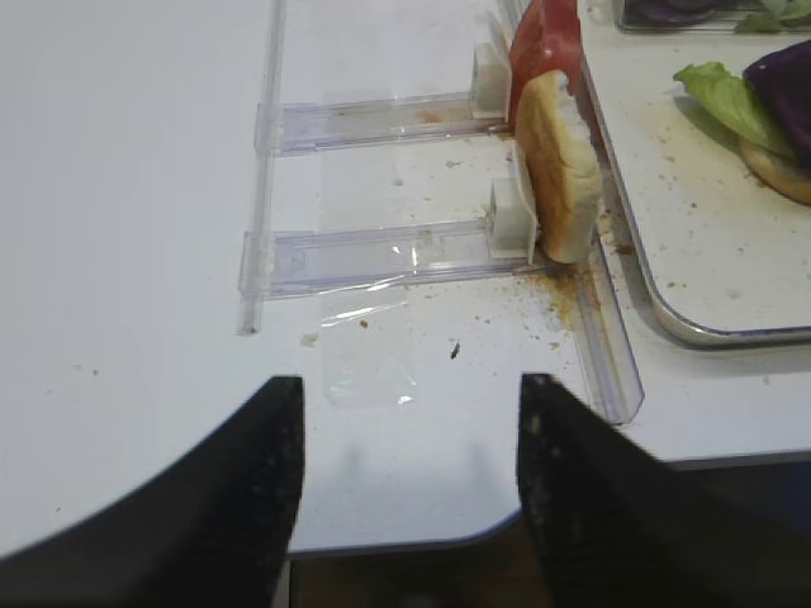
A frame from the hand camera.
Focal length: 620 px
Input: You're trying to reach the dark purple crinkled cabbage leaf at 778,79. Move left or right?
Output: right
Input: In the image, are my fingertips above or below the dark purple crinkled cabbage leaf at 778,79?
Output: below
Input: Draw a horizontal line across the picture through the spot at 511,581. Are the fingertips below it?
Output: no
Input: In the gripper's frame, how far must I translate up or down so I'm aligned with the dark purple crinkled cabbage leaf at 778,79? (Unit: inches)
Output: up 1.8
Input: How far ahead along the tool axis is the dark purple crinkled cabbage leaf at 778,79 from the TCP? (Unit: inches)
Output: 9.4
